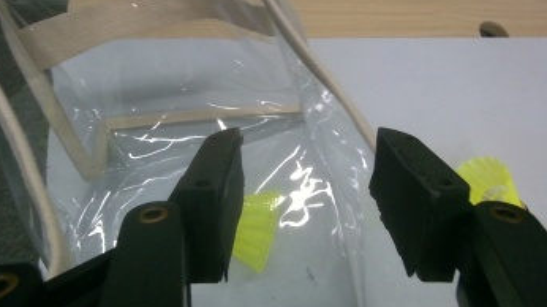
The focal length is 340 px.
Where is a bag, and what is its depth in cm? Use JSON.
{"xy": [138, 51], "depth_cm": 32.9}
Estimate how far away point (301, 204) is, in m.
0.31
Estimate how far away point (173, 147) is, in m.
0.30
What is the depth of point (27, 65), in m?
0.20
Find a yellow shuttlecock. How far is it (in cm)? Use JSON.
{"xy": [256, 225], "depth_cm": 29.2}
